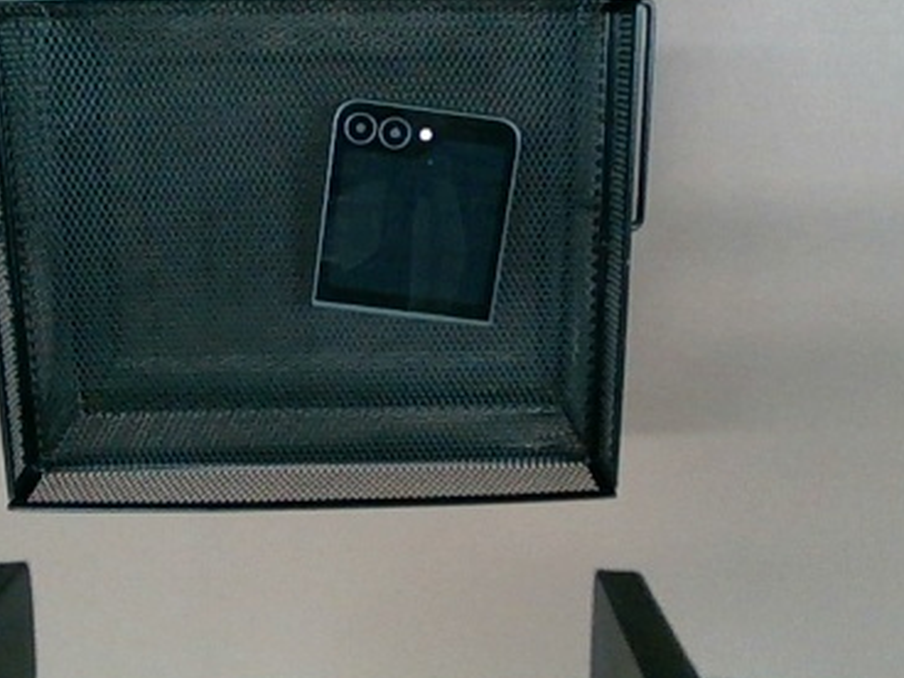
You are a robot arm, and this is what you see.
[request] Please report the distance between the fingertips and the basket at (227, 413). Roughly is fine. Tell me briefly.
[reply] The basket at (227, 413) lies roughly 0.32m from the fingertips.
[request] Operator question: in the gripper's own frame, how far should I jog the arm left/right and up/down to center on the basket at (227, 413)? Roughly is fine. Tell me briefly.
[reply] You'd move 0.06m to the left and 0.06m down.
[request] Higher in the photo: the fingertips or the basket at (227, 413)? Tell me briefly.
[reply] The basket at (227, 413) is higher in the photo.
